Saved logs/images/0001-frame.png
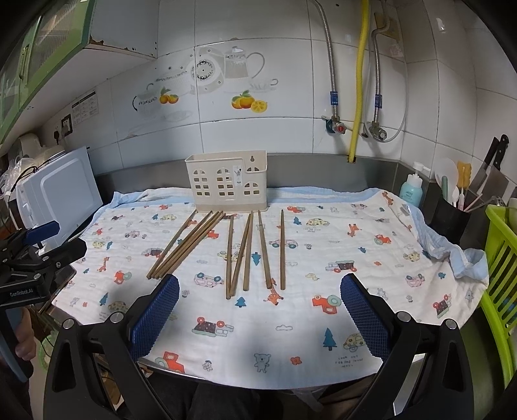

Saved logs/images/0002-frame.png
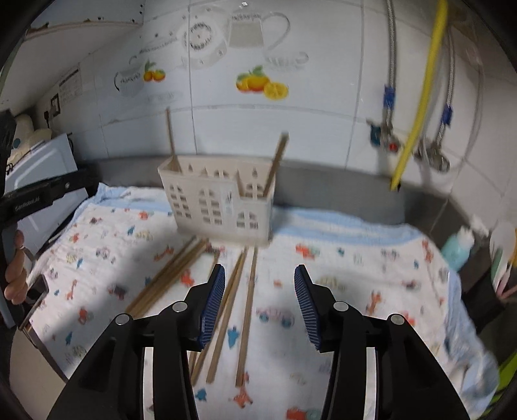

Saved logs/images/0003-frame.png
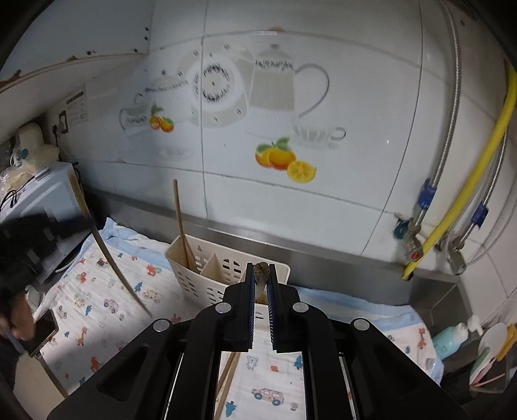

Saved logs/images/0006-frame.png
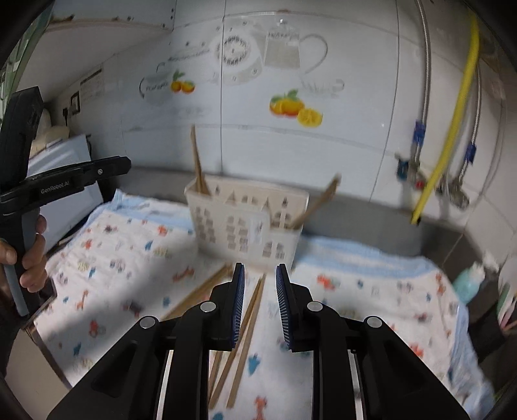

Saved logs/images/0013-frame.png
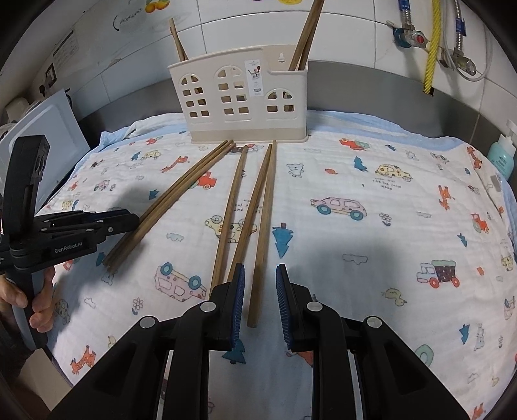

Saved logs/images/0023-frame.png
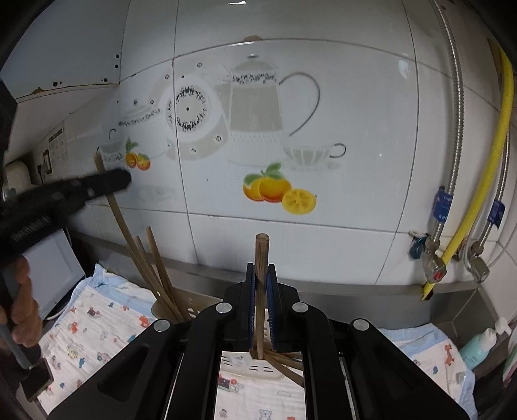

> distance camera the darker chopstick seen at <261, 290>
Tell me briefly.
It's about 11.0cm away.
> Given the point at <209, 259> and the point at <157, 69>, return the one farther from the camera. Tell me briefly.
The point at <209, 259>, I'd say.
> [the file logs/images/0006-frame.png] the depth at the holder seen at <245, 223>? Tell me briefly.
It's roughly 29.7cm from the lens.
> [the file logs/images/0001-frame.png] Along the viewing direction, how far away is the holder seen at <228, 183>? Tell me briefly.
It's about 45.9cm away.
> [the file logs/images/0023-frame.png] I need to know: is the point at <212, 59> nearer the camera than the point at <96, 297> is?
yep
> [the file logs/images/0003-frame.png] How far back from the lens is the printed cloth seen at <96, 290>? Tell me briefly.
I'd estimate 34.7cm.
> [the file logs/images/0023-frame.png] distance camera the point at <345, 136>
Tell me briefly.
The camera is 20.7cm from the point at <345, 136>.
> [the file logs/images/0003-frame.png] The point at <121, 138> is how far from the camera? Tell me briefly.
Roughly 36.1cm from the viewpoint.
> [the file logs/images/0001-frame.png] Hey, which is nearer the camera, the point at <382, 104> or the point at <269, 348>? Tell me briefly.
It looks like the point at <269, 348> is nearer.
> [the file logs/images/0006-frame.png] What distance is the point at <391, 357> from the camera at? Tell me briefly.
The camera is 4.6cm from the point at <391, 357>.
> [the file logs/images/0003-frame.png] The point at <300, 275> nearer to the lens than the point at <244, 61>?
nope
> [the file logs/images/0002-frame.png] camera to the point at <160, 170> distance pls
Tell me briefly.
Somewhere near 29.8cm.
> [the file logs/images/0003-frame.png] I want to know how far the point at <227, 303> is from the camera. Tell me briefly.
Somewhere near 8.1cm.
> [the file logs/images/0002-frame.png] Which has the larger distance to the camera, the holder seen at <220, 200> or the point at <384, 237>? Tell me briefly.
The point at <384, 237> is deeper.
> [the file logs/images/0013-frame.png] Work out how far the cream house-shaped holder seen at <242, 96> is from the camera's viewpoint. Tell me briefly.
The cream house-shaped holder seen at <242, 96> sits about 22.7cm away.
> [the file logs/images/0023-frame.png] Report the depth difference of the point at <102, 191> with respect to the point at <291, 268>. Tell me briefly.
About -20.8cm.
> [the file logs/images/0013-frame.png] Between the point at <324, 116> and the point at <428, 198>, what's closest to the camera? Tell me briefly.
The point at <428, 198> sits closer.
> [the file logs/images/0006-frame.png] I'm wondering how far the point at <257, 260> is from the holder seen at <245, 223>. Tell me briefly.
Roughly 8.1cm.
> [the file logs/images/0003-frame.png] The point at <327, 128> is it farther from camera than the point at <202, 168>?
nope
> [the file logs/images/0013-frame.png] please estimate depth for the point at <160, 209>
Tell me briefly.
The camera is 20.5cm from the point at <160, 209>.
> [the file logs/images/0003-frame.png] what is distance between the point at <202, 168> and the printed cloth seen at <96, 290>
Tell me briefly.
Straight line: 40.2cm.
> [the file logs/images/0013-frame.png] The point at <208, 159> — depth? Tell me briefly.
Looks like 25.8cm.
